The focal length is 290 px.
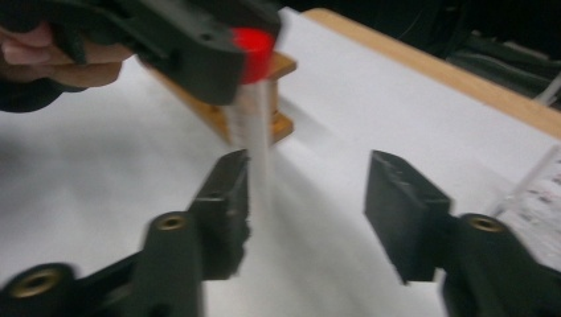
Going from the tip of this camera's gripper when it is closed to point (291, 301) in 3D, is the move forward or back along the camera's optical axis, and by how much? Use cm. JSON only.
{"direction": "forward", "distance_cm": 9.0}

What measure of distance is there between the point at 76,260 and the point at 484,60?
2.070 metres

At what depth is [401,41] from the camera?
56.27 inches

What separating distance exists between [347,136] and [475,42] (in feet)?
6.530

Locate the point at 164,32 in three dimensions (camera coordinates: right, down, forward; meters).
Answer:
(-0.033, -0.036, 0.082)

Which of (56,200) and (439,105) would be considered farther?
(439,105)

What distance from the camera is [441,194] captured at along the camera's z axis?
0.072 m

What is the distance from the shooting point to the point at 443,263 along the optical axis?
72 millimetres

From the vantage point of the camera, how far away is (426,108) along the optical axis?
0.355 metres

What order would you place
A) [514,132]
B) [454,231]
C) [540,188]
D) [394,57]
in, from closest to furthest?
[454,231], [540,188], [514,132], [394,57]

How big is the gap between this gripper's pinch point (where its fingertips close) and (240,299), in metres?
0.135

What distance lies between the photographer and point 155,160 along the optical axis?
29.2cm

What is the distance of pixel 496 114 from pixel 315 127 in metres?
0.225

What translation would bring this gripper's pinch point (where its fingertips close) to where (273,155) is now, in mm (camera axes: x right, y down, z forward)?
(-16, -9, 186)

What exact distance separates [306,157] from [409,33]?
1393 mm

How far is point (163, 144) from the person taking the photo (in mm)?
307

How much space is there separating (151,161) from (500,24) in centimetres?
224.1

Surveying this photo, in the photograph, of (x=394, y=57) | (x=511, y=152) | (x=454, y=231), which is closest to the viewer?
(x=454, y=231)

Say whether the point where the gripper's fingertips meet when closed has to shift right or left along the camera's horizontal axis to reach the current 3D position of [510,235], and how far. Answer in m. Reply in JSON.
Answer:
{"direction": "right", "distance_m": 0.041}

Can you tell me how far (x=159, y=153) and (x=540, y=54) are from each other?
2241 millimetres

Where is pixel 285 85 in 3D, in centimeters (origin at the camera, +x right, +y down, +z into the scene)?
(0.7, -9.8, 38.7)

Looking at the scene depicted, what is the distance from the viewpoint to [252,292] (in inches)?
8.12

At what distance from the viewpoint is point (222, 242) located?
0.077 meters

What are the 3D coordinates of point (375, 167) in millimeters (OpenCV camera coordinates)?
(31, 3, 93)

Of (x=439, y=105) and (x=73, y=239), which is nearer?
(x=73, y=239)

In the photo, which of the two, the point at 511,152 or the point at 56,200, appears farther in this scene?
the point at 511,152

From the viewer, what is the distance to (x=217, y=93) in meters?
0.091
